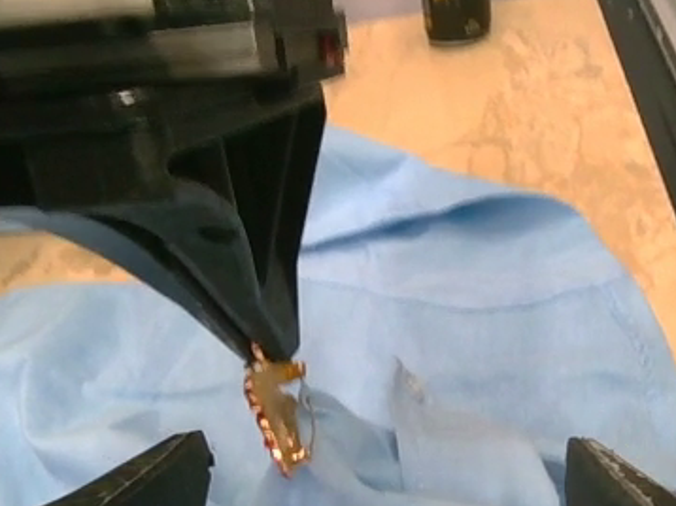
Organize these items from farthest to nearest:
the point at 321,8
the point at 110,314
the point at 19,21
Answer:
1. the point at 110,314
2. the point at 321,8
3. the point at 19,21

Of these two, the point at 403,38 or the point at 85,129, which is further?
the point at 403,38

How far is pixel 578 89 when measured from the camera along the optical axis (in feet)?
1.77

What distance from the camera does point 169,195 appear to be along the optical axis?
12.6cm

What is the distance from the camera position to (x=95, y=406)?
413 mm

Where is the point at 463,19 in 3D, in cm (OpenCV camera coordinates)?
(10.3, -18.9, 61.3)

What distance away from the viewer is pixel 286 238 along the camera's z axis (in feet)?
0.71

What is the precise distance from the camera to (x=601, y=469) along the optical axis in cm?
11.7

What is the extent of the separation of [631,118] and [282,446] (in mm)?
394

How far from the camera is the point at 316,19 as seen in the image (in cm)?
17.0

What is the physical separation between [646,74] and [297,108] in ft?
1.40

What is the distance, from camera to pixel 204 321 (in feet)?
0.67

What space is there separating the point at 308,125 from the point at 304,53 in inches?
1.58

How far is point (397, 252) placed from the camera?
0.45 meters

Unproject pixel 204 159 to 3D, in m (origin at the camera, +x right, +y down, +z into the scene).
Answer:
(-0.026, -0.018, 0.153)

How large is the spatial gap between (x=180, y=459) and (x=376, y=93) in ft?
1.66

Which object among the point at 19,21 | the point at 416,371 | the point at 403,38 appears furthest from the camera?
the point at 403,38

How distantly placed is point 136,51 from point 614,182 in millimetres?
390

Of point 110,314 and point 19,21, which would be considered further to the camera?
point 110,314

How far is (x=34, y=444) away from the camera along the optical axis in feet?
1.28

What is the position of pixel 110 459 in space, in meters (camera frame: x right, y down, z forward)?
(-0.111, 0.102, 0.366)

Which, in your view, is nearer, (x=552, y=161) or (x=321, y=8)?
(x=321, y=8)
